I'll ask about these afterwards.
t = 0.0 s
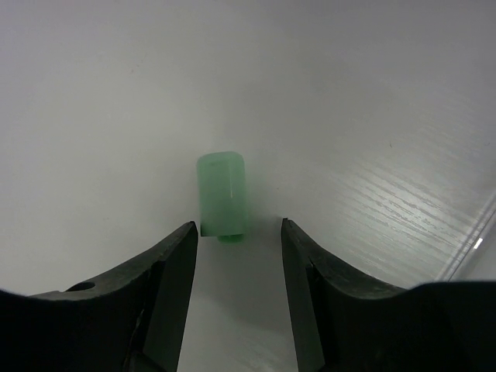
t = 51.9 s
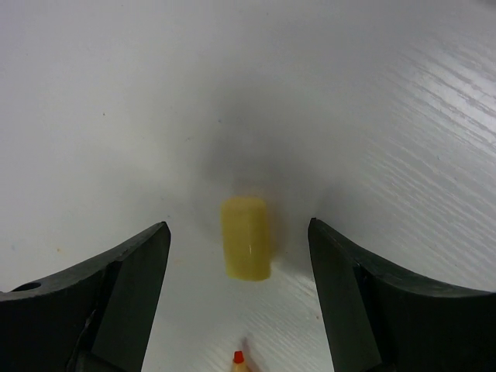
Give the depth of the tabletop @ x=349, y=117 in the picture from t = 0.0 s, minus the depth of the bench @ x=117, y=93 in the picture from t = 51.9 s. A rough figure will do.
-3 centimeters
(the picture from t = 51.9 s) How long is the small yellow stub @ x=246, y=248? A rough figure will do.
4 centimeters
